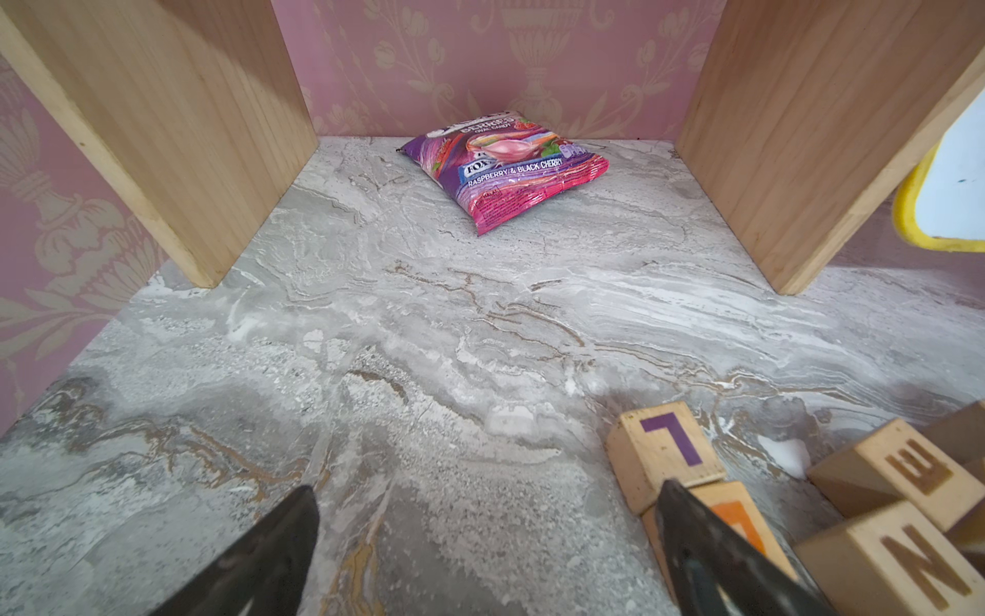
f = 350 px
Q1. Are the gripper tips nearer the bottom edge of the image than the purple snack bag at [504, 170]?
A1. Yes

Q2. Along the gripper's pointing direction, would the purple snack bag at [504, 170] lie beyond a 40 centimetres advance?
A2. No

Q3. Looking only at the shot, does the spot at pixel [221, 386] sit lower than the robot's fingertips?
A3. No

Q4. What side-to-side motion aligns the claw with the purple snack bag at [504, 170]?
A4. Right 1.1 centimetres

